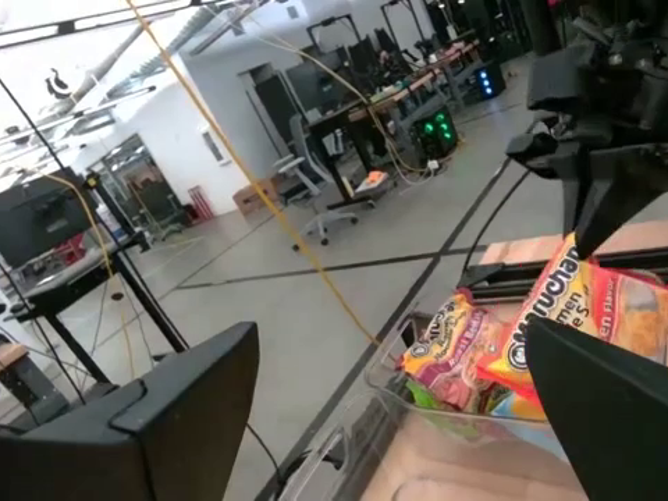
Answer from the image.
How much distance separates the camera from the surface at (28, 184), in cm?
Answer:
234.7 centimeters
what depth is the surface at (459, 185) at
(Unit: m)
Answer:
3.798 meters
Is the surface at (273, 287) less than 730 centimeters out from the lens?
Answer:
yes
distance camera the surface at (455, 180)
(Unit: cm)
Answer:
398.7 centimeters
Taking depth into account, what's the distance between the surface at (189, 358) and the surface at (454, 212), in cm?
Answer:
340.7 centimeters
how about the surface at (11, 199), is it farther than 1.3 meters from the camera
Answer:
yes
